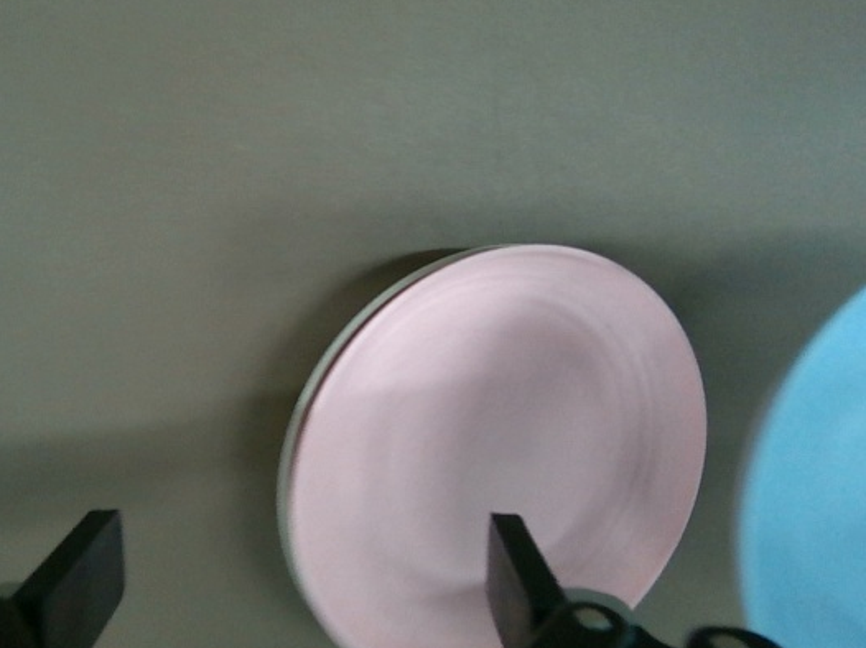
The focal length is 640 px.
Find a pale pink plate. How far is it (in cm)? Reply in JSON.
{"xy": [504, 454], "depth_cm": 28.7}
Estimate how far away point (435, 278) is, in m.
0.249
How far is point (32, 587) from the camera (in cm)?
11.8
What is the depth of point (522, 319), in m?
0.276
